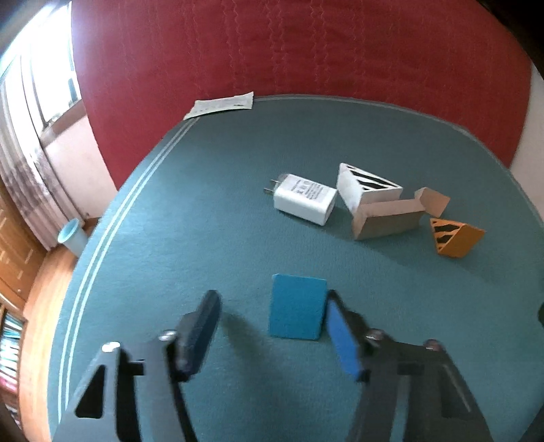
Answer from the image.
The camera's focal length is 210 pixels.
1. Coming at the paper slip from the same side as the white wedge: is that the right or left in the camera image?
right
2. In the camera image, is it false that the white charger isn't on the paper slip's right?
yes
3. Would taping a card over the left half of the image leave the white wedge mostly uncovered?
yes
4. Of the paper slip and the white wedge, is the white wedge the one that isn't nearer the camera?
no
